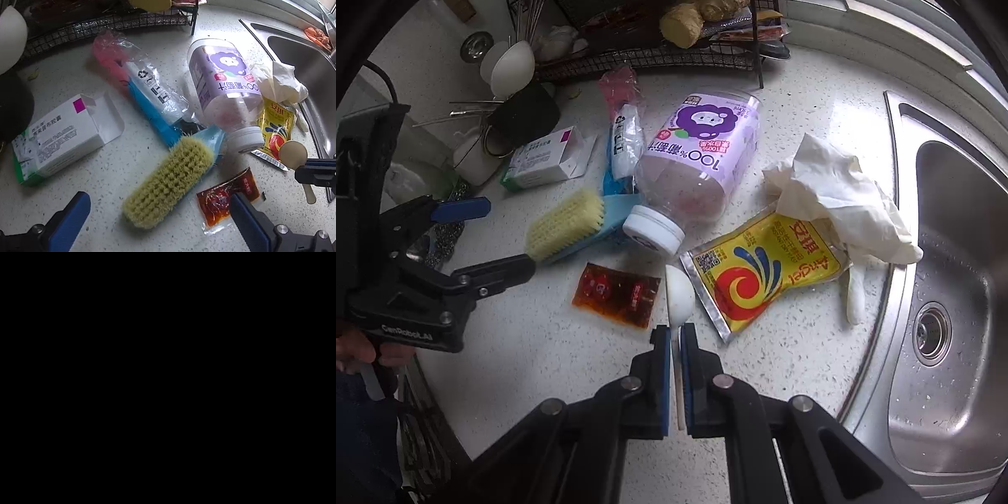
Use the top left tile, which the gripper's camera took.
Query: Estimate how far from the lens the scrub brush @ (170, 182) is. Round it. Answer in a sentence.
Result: The z-distance from the camera to the scrub brush @ (170, 182) is 0.13 meters.
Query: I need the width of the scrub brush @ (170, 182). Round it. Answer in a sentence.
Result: The estimated width of the scrub brush @ (170, 182) is 0.03 meters.
